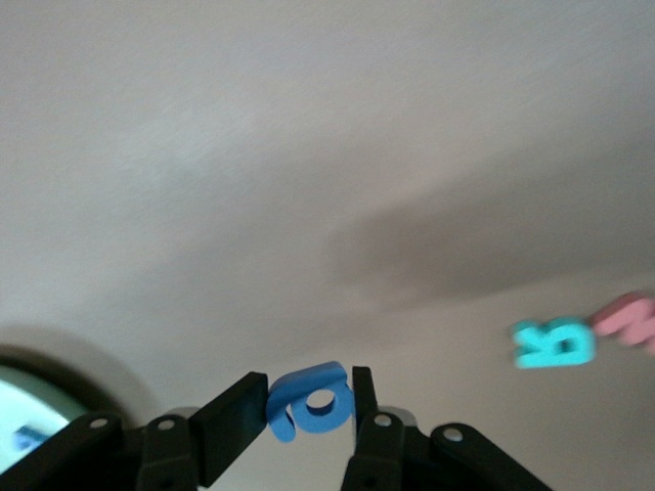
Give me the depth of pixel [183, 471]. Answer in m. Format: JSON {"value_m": 0.087}
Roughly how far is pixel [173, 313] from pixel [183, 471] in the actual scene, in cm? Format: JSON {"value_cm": 18.5}
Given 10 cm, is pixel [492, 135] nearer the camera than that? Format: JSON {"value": false}
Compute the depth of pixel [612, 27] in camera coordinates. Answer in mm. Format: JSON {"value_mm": 154}
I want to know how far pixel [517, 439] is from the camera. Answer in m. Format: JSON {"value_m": 0.246}
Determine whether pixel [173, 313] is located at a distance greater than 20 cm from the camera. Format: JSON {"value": true}
